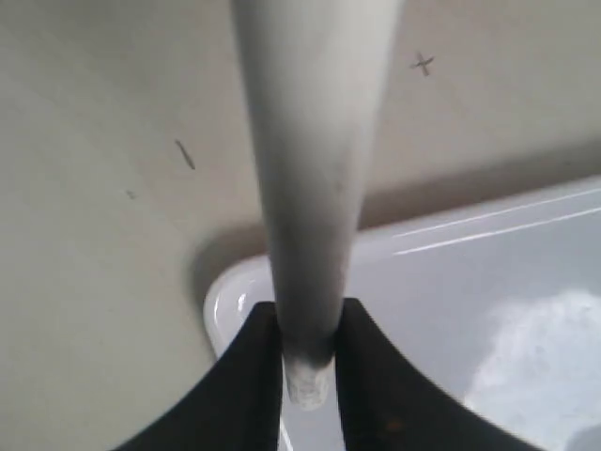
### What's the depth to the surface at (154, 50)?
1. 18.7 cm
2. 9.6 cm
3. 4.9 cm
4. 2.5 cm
1

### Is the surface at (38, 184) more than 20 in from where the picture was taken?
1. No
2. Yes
1

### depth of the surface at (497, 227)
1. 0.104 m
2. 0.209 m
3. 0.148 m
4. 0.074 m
2

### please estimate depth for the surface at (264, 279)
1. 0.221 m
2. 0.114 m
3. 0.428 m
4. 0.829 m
1

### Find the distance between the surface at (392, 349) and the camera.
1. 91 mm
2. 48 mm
1

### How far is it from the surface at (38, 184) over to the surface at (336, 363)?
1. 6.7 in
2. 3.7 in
1

